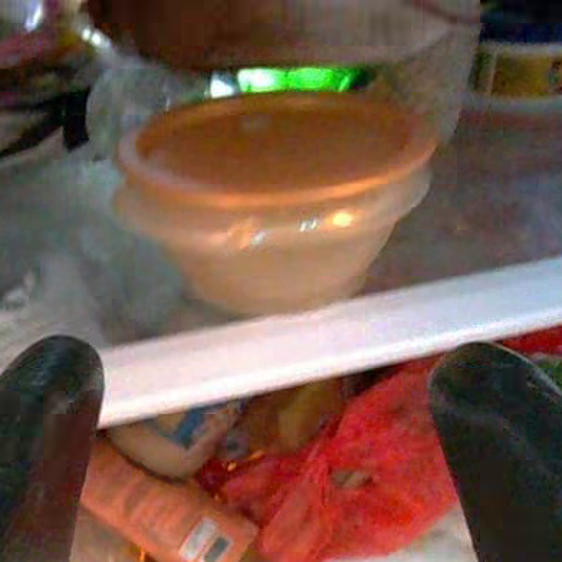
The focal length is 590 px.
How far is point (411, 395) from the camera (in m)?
0.347
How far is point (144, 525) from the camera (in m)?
0.370
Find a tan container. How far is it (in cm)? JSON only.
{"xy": [273, 194], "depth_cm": 21.6}
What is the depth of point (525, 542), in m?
0.074
